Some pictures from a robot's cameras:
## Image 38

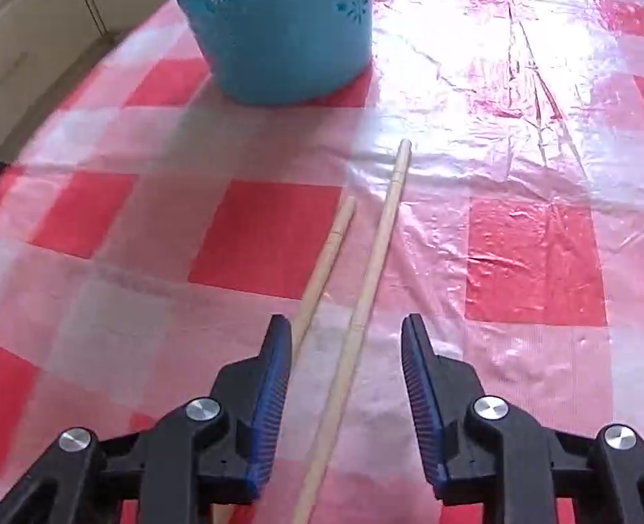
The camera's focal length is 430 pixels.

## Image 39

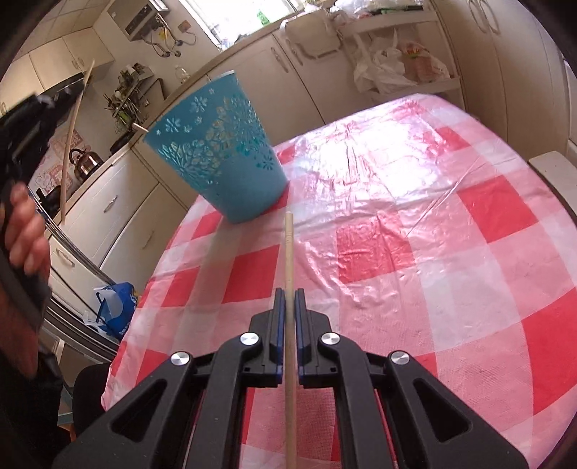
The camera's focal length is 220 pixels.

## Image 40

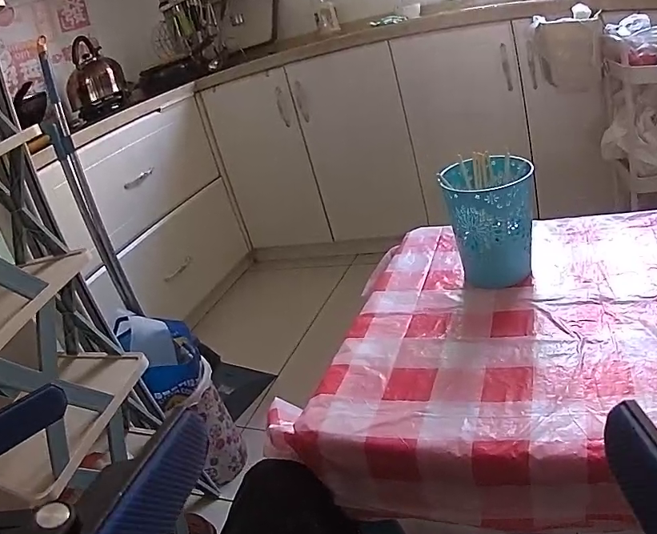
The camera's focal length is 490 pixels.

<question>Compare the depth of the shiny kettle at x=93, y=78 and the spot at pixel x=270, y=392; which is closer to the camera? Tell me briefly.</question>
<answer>The spot at pixel x=270, y=392.</answer>
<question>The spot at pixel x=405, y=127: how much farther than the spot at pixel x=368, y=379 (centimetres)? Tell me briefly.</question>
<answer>91.6 cm more distance.</answer>
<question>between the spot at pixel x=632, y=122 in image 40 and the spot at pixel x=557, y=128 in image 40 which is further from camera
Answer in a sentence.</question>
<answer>I think the spot at pixel x=557, y=128 in image 40.</answer>
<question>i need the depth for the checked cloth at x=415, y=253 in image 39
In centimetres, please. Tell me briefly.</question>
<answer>Maybe 13.2 cm.</answer>
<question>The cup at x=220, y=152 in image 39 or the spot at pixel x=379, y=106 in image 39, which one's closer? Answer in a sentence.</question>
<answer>The cup at x=220, y=152 in image 39 is nearer the lens.</answer>
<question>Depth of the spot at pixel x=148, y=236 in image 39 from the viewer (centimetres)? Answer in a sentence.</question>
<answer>The spot at pixel x=148, y=236 in image 39 sits about 117.4 cm away.</answer>
